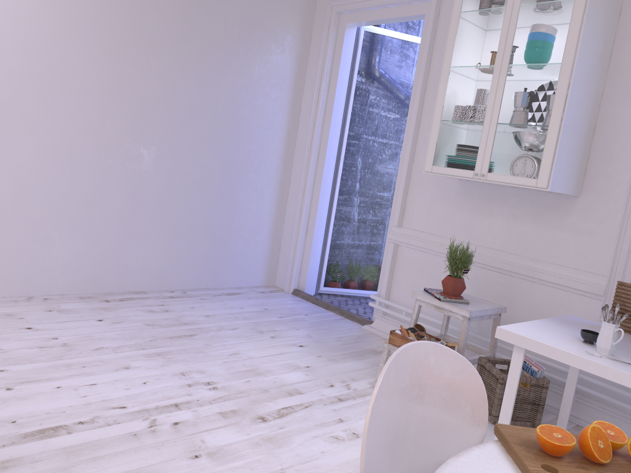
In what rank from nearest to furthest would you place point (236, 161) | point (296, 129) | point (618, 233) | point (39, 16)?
point (618, 233) < point (39, 16) < point (236, 161) < point (296, 129)

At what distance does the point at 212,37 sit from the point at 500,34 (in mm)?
2218

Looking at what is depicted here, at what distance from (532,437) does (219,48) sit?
3.83 meters

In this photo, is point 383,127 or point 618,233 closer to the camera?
point 618,233

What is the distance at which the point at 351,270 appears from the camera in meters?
5.12

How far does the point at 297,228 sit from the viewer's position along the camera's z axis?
4.90 metres

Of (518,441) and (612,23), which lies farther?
(612,23)

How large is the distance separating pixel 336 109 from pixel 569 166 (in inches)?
89.1

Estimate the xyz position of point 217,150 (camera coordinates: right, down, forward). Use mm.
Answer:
(-804, -703, 4472)

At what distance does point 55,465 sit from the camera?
1.94 m

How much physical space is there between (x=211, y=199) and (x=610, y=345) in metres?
3.21

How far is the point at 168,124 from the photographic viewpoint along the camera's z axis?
163 inches

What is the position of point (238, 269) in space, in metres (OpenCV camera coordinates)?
(-0.68, 0.29, 4.85)

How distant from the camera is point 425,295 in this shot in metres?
3.17

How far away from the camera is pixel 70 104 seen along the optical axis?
12.0ft

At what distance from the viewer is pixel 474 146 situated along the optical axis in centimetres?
317

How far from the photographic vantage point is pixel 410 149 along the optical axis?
3.95 m

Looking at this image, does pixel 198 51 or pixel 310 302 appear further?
pixel 310 302

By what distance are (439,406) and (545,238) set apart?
2.30 meters

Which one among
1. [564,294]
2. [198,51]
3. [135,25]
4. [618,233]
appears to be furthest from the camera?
[198,51]

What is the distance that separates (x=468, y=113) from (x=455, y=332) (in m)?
1.46

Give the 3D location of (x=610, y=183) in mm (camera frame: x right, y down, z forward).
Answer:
(1612, -291, 2988)

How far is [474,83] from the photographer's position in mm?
3180
